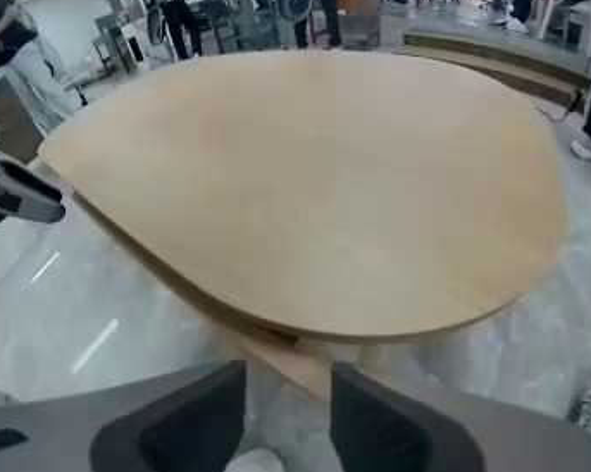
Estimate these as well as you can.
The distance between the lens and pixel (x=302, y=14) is 166 cm.
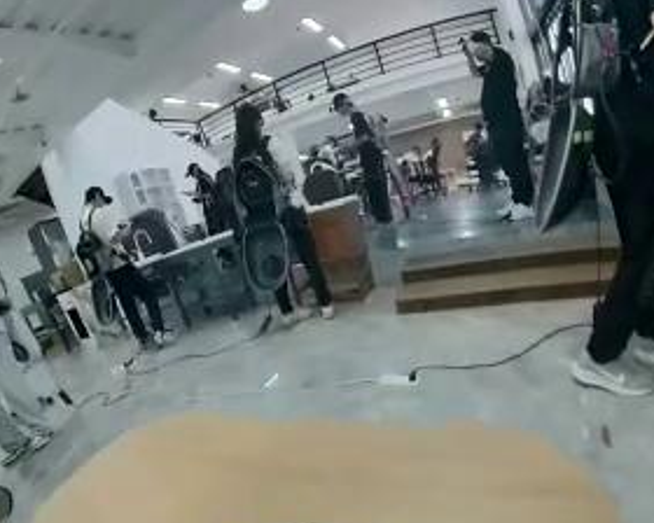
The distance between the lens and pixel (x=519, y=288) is 192 cm.
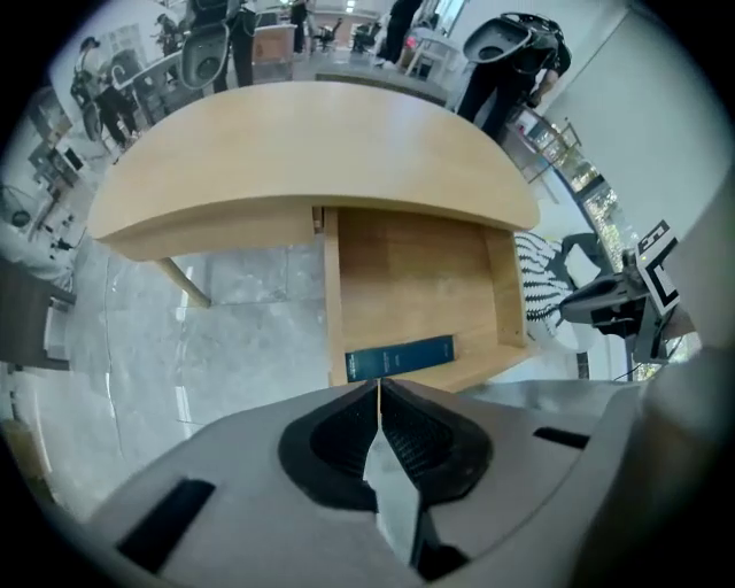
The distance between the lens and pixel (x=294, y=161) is 15 cm.
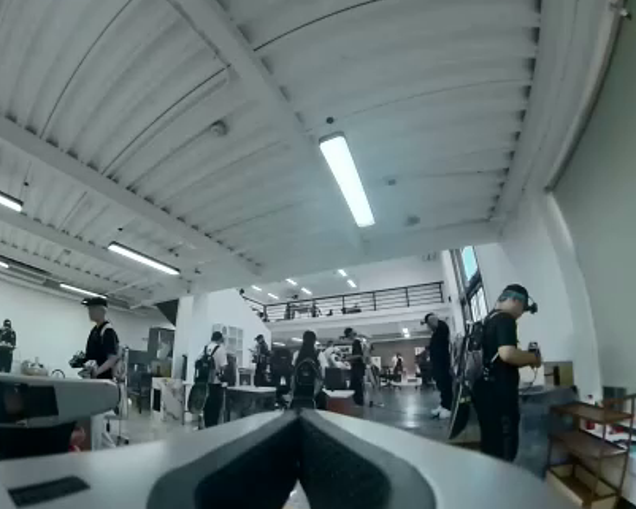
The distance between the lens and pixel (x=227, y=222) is 292 cm.
